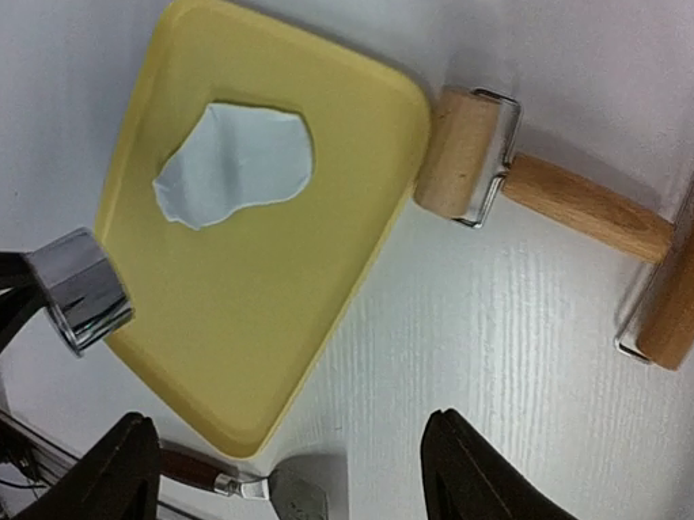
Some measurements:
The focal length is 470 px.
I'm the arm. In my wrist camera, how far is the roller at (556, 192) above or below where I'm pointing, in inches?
up 0.2 inches
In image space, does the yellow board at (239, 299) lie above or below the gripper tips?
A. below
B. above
B.
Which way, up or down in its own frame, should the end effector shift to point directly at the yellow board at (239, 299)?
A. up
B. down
B.
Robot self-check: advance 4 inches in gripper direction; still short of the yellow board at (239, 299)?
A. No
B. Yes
B.
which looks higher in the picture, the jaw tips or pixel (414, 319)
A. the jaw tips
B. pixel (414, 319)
B.
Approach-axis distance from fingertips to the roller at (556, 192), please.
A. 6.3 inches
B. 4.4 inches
B.
